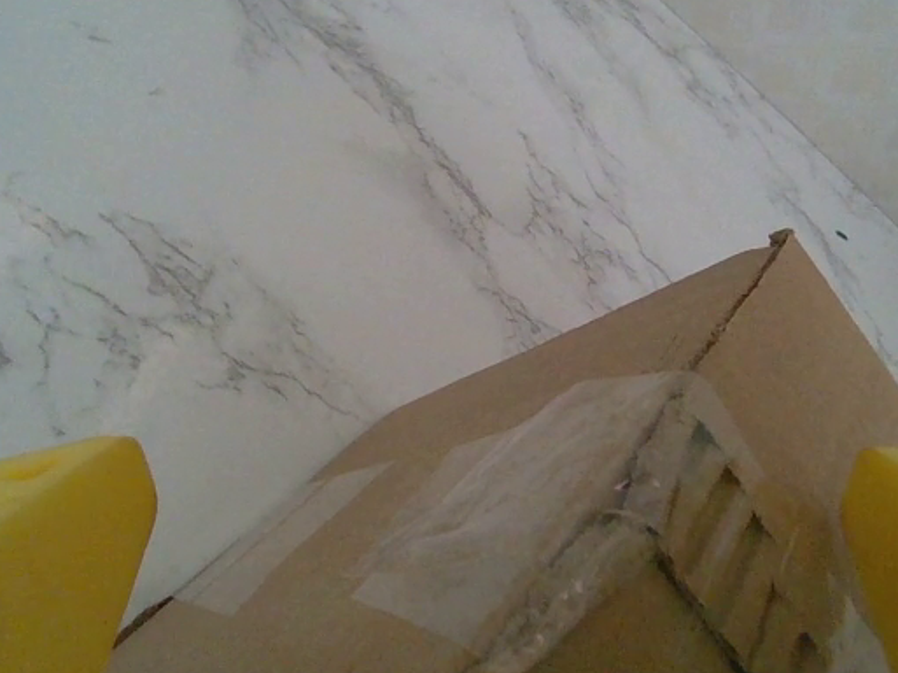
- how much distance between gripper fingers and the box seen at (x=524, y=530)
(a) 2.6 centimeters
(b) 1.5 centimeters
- b
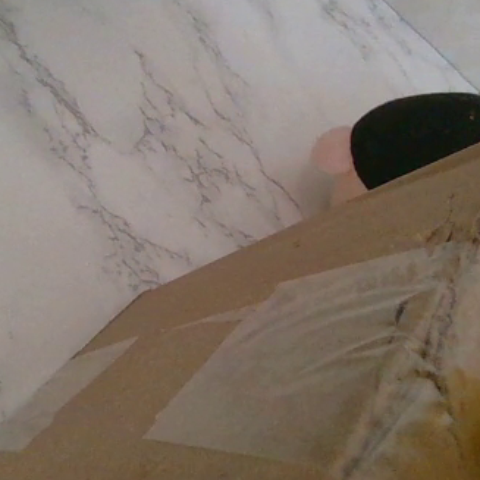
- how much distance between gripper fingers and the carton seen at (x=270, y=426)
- 1.6 centimeters
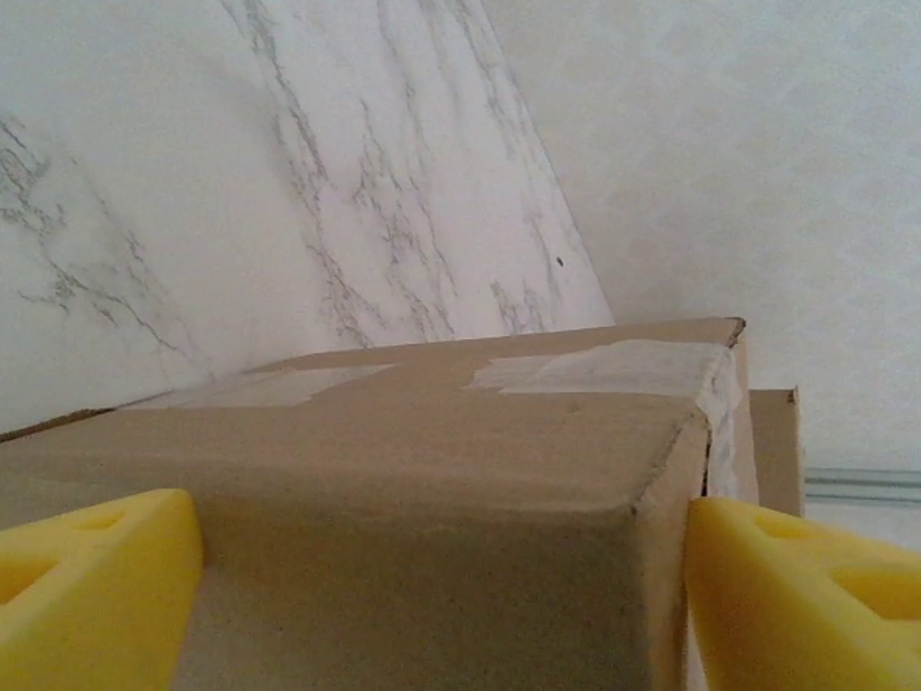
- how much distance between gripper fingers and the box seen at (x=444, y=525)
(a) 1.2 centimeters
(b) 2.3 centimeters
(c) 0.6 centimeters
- b
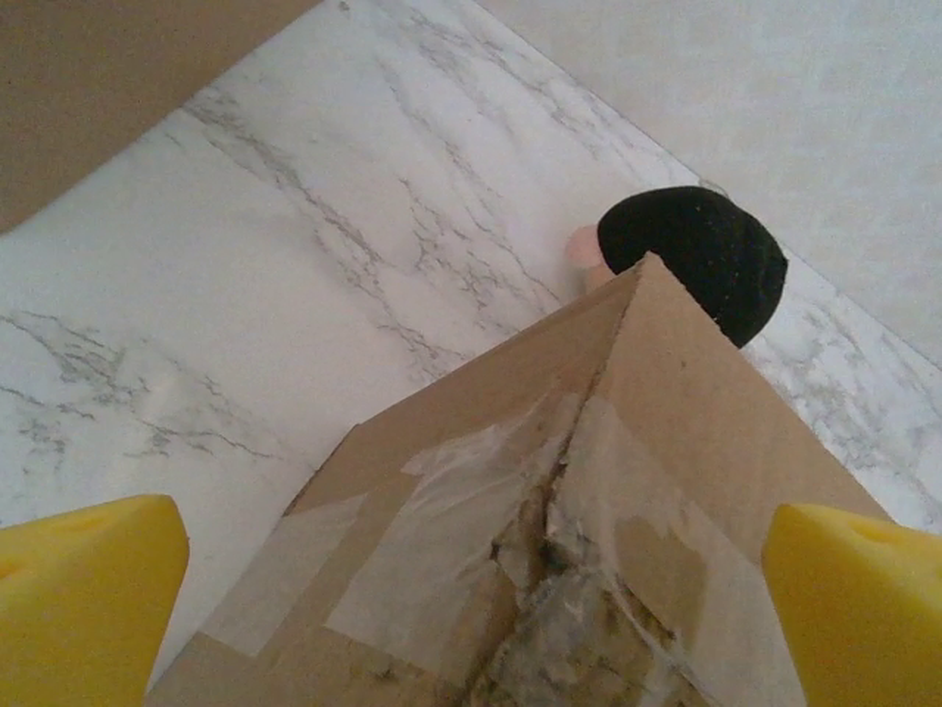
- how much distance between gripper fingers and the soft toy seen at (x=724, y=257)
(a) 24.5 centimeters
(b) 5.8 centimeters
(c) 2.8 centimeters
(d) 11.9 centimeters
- a
